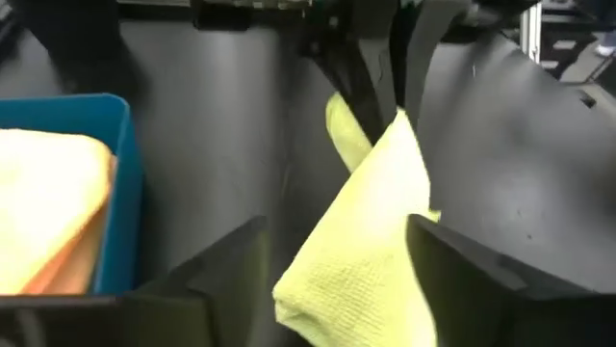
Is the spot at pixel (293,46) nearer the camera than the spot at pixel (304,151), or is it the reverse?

The spot at pixel (304,151)

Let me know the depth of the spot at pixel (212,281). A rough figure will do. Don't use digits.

Six centimetres

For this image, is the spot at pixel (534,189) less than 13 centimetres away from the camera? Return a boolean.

False

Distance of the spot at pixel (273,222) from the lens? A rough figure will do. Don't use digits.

Twenty-five centimetres

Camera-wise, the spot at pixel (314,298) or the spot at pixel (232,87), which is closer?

The spot at pixel (314,298)

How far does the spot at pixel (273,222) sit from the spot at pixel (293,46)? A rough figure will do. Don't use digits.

Twenty-eight centimetres

